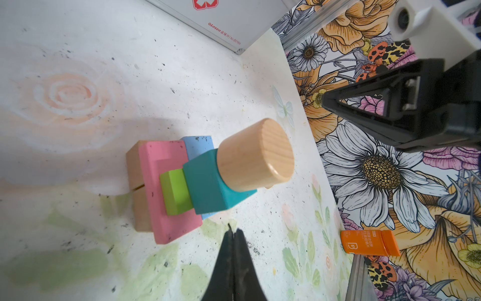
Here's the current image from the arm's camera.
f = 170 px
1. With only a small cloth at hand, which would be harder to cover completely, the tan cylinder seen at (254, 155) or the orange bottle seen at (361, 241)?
the orange bottle
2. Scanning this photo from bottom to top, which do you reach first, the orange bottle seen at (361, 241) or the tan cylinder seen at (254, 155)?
the orange bottle
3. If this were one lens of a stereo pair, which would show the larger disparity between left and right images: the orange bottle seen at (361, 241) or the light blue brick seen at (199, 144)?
the light blue brick
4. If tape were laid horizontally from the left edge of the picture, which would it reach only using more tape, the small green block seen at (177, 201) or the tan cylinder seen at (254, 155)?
the tan cylinder
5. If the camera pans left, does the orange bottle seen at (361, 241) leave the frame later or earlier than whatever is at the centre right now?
earlier
